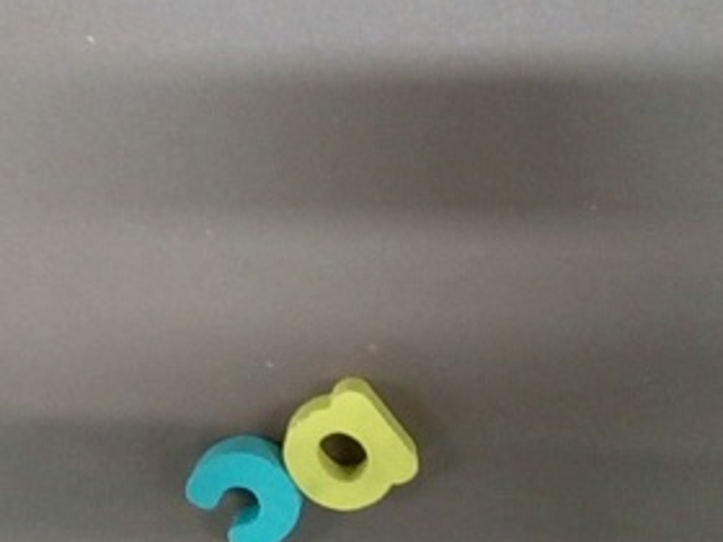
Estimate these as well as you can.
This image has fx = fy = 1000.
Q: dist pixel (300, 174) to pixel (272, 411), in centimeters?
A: Roughly 5.4 cm.
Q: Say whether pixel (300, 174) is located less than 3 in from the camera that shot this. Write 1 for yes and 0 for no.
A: 0
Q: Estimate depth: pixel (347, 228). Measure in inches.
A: Roughly 8.1 in.
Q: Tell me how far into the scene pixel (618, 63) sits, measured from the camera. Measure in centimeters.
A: Roughly 19.4 cm.
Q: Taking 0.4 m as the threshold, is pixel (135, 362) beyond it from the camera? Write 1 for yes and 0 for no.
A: 0
